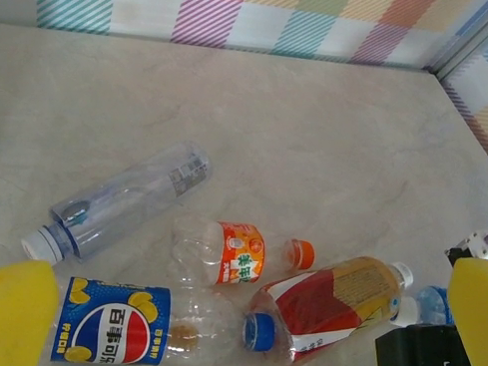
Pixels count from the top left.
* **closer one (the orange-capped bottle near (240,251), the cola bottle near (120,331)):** the cola bottle
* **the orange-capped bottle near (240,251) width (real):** 5 centimeters
